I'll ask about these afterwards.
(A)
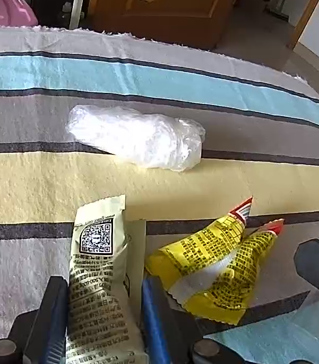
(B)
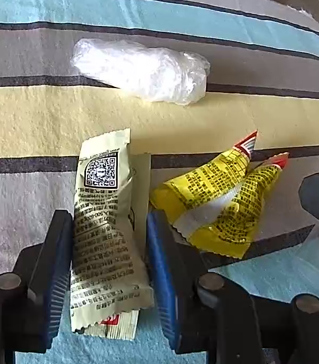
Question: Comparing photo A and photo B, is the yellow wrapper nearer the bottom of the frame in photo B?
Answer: no

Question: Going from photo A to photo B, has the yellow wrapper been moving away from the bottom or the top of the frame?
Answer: the bottom

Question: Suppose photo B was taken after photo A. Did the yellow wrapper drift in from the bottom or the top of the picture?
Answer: the bottom

